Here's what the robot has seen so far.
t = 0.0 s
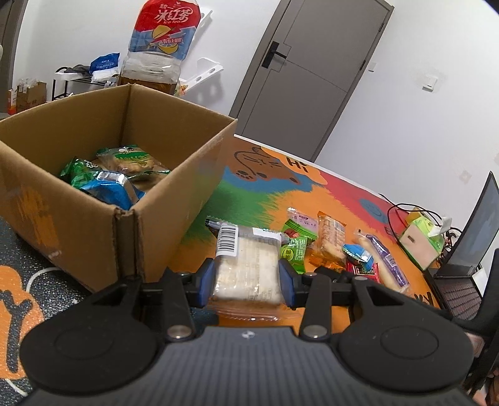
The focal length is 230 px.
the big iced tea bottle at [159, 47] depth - 11.1in
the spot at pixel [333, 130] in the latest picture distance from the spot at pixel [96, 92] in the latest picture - 77.7in
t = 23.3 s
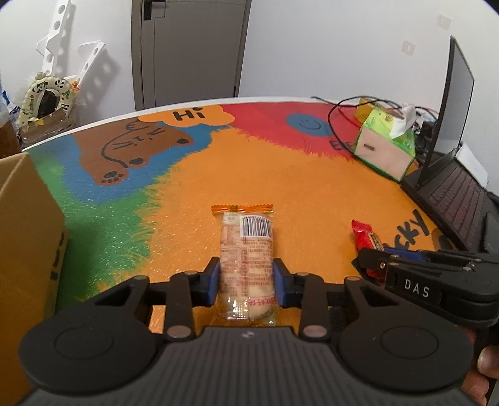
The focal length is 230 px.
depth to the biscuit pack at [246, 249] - 6.0in
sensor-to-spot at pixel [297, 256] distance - 8.0in
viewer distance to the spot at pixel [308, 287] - 3.7in
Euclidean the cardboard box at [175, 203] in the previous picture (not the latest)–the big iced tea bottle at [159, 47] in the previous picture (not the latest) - 12.2in
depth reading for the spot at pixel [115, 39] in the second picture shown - 41.9in
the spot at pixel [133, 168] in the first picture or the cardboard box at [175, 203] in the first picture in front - the cardboard box at [175, 203] in the first picture
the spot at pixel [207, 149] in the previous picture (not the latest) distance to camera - 6.1in
